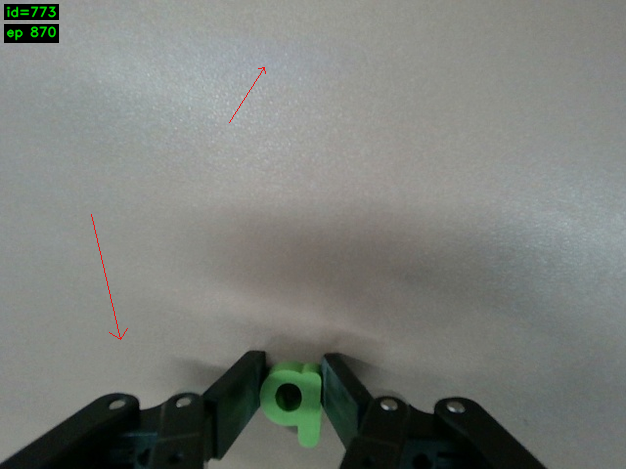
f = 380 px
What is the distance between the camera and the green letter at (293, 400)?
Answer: About 15 cm from the camera.
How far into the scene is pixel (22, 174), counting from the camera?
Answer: 15 cm.
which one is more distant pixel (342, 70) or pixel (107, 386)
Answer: My answer is pixel (107, 386).
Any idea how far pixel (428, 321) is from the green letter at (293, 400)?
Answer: Around 6 cm.
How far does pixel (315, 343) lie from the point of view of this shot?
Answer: It's 15 cm away.
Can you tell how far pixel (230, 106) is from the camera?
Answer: 14 cm.
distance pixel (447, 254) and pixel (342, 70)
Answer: Approximately 8 cm.
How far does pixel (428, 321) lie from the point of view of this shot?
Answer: Around 15 cm.
